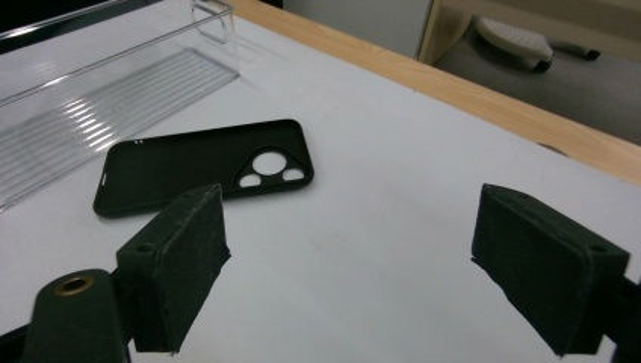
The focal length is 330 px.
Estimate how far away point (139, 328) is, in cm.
6.8
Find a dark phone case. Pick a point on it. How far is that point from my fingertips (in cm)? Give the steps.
Where the fingertips would meet: at (345, 200), depth ~ 11.2 cm
Dark phone case: at (156, 167), depth ~ 27.5 cm
Forward = object depth - fingertip depth = 27.5 - 11.2 = 16.3 cm
Right of the fingertips ~ -14.6 cm
Down from the fingertips ~ -1.8 cm
Straight-line distance = sqrt(forward**2 + right**2 + down**2) = sqrt(16.3**2 + (-14.6)**2 + (-1.8)**2) = 22.0 cm
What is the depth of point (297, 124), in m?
0.31
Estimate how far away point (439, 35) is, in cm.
144.4
